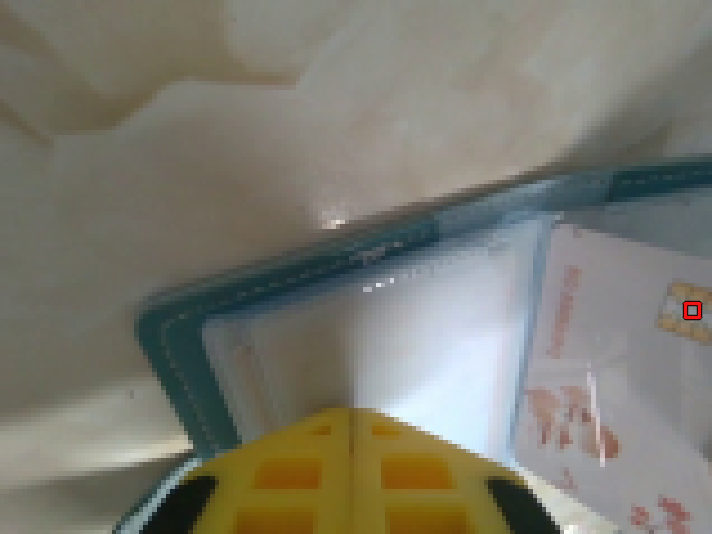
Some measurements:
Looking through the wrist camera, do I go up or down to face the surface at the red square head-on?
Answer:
up
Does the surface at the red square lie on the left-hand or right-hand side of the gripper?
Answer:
right
